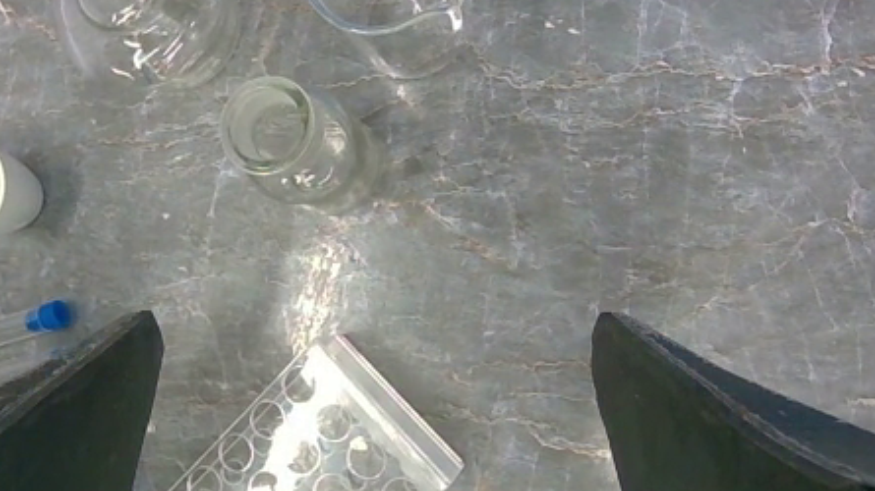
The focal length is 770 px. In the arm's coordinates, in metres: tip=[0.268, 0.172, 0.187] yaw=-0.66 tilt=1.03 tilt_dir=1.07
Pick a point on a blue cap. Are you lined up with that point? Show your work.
Blue cap: at (58, 315)
Spot straight below the gripper: (484, 333)
Error right in the picture: about -0.196 m
Error up in the picture: about 0.010 m
Picture right, in the arm's axes = (cos(yaw), sin(yaw)) = (cos(-0.66), sin(-0.66)) = (0.790, -0.613)
Picture up, in the arm's axes = (-sin(yaw), cos(yaw)) = (0.613, 0.790)
Move = error right * picture right + error up * picture up = -0.196 * (0.790, -0.613) + 0.010 * (0.613, 0.790) = (-0.149, 0.128) m
Goal = tip + move = (0.268, 0.172) + (-0.149, 0.128) = (0.119, 0.300) m
Distance to move = sqrt((-0.149)^2 + 0.128^2) = 0.196 m
Lined up (within 0.02 m)? 0.196 >= 0.02, so no
